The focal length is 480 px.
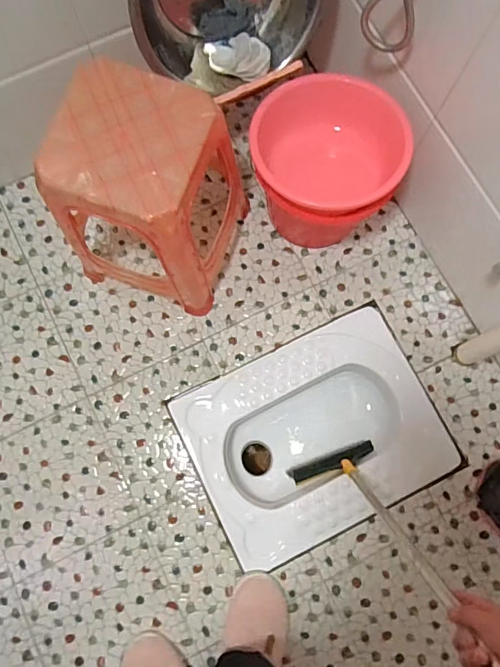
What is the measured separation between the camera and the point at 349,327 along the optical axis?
1.148m

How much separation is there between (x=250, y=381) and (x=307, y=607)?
499 millimetres

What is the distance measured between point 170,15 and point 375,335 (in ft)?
2.641

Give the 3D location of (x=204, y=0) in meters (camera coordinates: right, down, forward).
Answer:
(-0.089, -0.653, 0.937)

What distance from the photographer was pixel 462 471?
107.9 cm

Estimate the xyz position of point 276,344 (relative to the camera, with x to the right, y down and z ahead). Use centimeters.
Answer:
(6.4, 2.6, 114.5)

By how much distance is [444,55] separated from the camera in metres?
0.832

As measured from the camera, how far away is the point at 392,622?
101.3cm

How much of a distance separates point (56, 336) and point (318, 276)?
2.117 feet

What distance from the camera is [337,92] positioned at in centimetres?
94.6

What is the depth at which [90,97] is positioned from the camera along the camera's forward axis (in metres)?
0.780

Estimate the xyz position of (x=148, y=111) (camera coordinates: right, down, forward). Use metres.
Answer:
(-0.165, -0.361, 0.776)

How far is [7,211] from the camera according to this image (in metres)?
1.205

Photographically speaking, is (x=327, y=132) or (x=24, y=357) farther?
(x=24, y=357)

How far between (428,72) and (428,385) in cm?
65.2

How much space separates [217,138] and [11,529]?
916 millimetres

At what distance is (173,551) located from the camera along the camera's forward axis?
1.044 m

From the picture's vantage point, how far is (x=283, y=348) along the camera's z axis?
3.745 ft

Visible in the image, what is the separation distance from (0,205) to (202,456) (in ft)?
2.656
